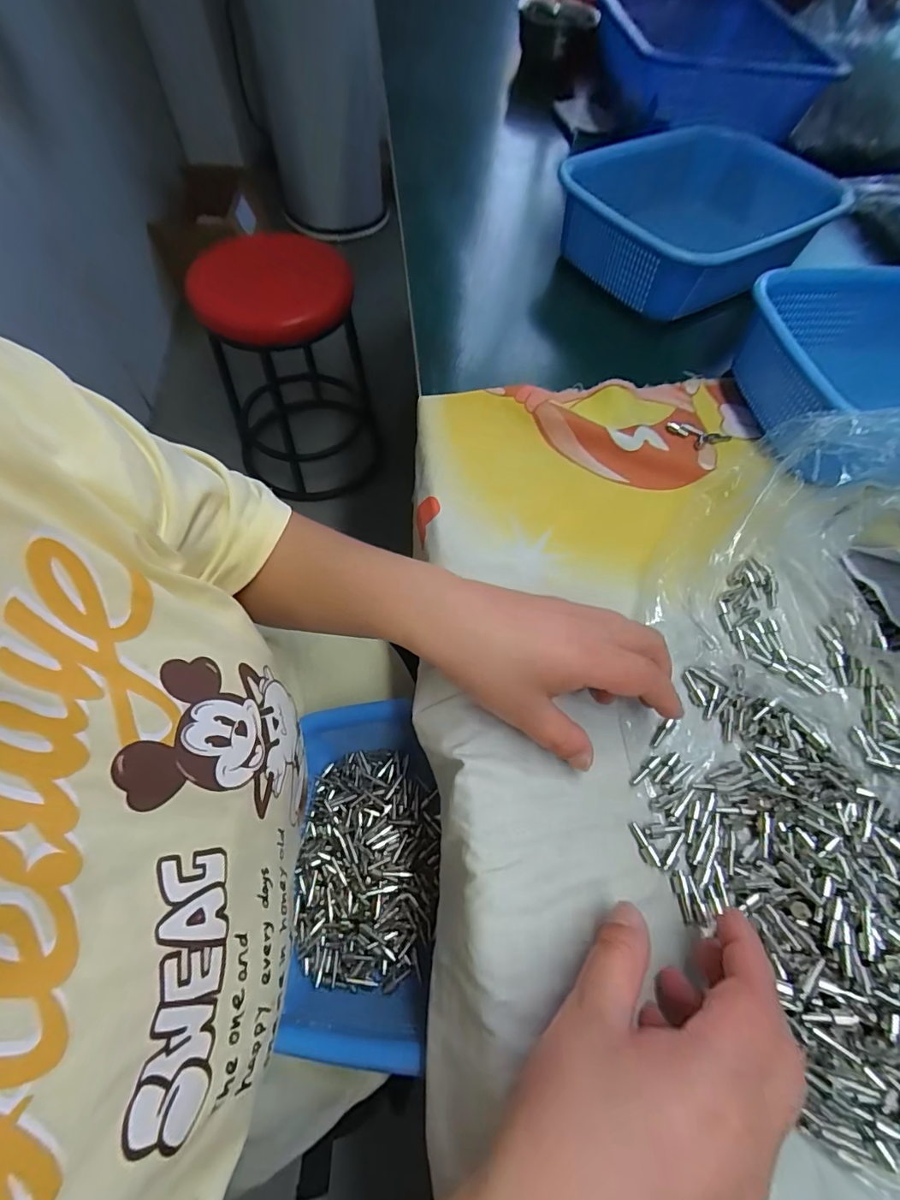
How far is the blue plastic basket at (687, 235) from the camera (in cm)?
49.5
